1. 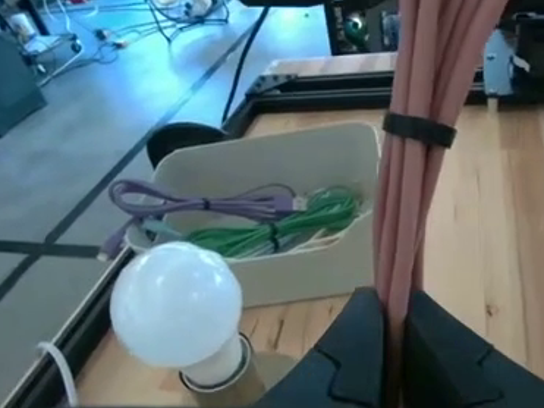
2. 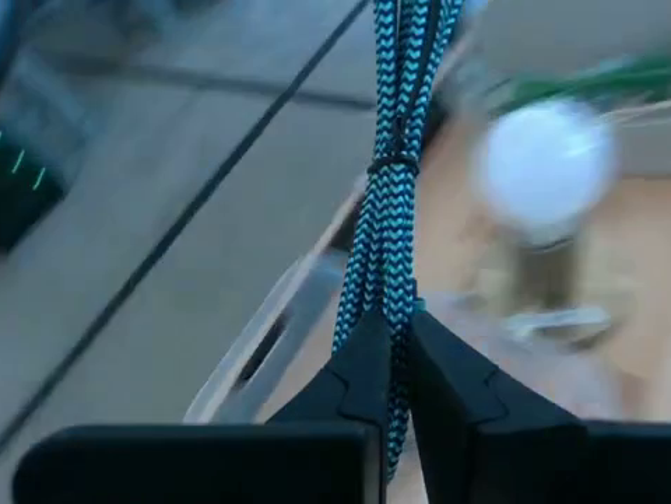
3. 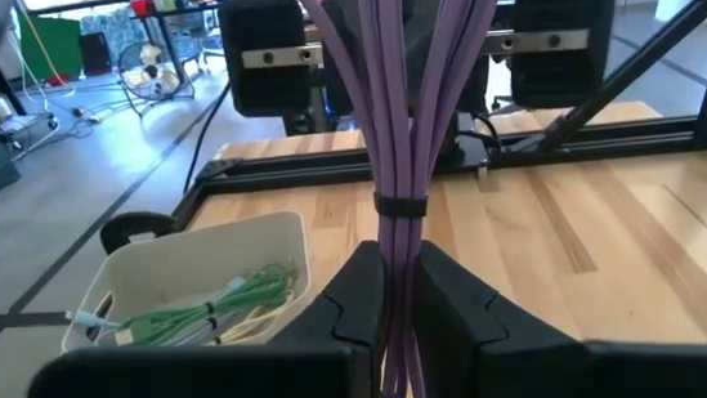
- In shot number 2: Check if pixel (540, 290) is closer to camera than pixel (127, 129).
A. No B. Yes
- B
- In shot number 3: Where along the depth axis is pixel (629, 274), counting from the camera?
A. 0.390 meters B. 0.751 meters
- A
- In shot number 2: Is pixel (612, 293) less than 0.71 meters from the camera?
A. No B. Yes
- B
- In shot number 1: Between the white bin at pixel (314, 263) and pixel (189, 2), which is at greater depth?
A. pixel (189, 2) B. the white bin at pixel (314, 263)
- A
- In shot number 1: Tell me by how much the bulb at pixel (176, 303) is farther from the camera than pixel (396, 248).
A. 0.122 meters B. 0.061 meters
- A
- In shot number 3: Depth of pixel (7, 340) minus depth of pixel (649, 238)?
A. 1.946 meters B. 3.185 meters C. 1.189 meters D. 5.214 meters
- C
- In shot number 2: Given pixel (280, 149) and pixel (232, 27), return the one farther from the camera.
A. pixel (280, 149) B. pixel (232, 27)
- B
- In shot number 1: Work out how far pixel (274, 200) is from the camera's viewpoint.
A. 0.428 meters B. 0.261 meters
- A
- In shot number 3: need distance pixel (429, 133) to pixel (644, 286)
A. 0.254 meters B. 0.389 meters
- B
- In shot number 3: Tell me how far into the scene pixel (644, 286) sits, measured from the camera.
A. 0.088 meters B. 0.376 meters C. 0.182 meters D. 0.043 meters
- B
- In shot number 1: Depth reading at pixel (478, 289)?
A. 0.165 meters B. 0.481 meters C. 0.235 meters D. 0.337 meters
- D
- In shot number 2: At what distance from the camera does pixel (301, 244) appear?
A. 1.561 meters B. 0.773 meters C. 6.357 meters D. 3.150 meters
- A
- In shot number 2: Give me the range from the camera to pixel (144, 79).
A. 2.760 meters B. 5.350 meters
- A
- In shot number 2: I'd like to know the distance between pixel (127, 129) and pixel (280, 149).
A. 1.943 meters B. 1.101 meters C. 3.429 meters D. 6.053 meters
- B
